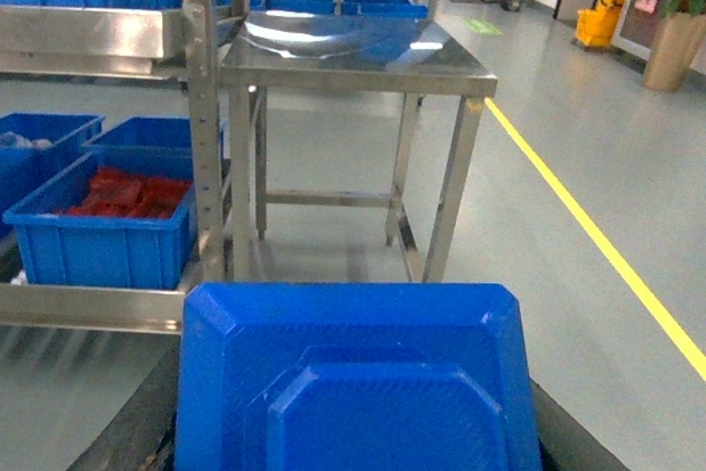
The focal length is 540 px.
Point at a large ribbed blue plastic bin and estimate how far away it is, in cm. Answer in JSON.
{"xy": [341, 405], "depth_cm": 6.2}
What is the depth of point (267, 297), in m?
0.068
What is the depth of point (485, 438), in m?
0.063
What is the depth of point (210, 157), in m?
1.069
